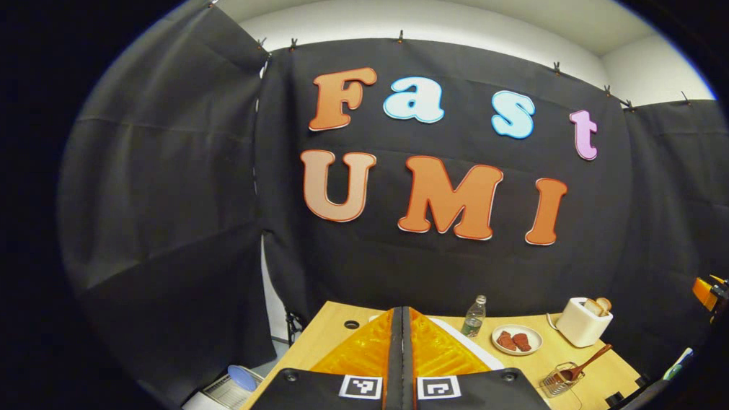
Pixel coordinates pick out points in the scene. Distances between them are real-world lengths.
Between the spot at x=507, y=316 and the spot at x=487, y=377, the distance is 1.008 m.
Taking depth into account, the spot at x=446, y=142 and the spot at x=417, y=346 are 0.785 m apart.
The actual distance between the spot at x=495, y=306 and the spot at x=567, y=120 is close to 0.962 m.
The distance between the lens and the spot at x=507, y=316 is 0.742 m.
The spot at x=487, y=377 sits 0.053 m from the camera.
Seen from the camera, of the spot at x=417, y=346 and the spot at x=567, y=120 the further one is the spot at x=567, y=120.
